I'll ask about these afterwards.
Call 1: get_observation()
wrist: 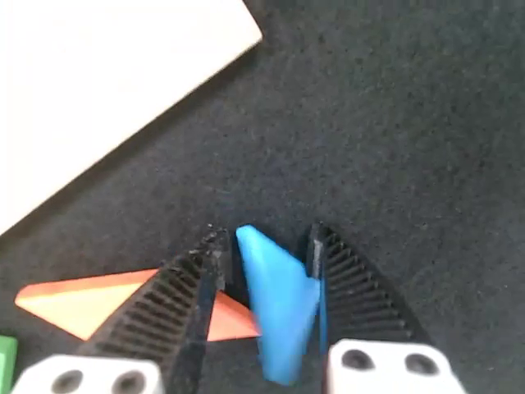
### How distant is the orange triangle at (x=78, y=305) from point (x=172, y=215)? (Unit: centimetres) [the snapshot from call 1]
~3.9 centimetres

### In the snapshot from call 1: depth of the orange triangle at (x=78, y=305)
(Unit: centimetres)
~11.2 centimetres

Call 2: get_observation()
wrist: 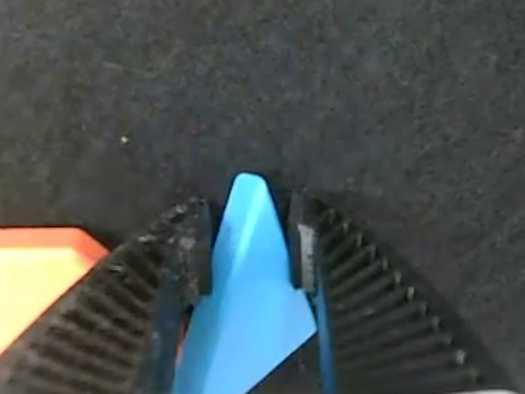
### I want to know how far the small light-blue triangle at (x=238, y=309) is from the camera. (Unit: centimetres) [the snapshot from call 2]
~12.1 centimetres

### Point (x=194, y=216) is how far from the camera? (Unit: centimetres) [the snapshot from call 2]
~11.3 centimetres

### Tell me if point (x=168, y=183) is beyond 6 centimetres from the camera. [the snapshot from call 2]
Yes

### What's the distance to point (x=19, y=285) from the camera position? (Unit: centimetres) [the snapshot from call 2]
~11.3 centimetres

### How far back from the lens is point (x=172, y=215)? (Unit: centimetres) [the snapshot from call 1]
~11.3 centimetres

